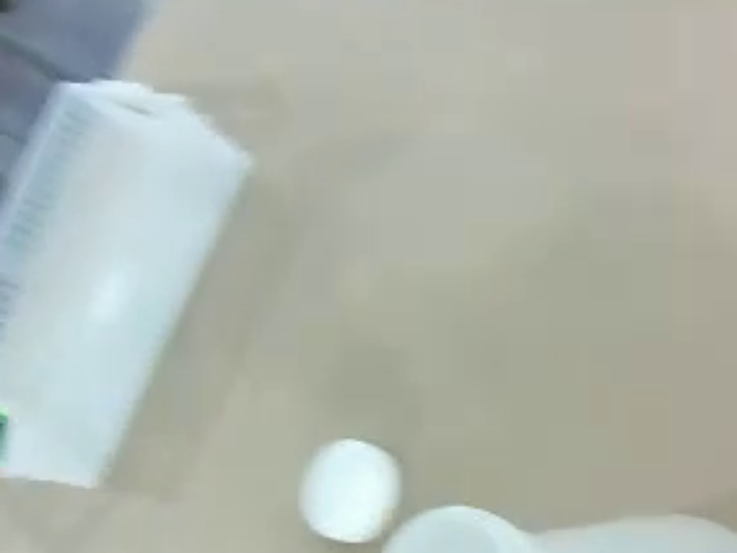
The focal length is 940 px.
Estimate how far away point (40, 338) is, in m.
0.794
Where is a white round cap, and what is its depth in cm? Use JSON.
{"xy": [354, 479], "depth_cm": 48.7}
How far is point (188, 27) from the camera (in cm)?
80.7
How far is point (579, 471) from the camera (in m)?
0.409
